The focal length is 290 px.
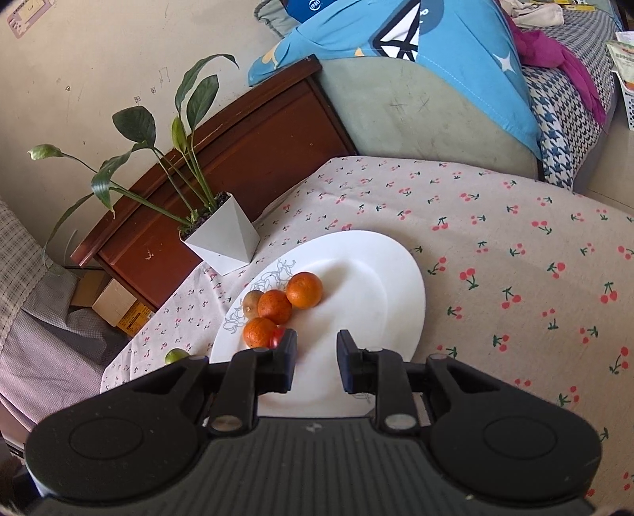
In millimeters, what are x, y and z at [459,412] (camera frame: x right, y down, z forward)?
(33, 33, 55)

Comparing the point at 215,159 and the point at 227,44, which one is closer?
the point at 215,159

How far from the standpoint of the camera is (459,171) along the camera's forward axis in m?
0.272

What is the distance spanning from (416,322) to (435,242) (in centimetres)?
8.6

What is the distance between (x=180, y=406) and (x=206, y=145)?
0.411m

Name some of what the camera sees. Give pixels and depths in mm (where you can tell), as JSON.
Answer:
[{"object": "plate", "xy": [388, 286], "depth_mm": 221}, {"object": "tomato", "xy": [276, 337]}]

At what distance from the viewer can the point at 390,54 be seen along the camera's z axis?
27.3 centimetres

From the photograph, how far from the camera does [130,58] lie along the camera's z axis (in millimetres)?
536

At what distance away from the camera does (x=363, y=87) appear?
36.9 centimetres

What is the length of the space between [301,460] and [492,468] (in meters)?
0.036

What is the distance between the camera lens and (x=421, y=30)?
214mm

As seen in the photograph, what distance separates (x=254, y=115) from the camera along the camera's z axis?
40.6 cm

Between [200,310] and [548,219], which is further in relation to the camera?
[200,310]

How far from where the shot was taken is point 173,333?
376 mm

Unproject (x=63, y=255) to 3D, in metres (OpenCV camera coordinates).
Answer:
(-0.759, -0.033, 0.659)

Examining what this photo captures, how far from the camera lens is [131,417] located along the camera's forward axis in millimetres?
51

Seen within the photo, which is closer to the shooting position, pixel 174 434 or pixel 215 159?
pixel 174 434

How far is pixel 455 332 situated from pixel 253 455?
0.165m
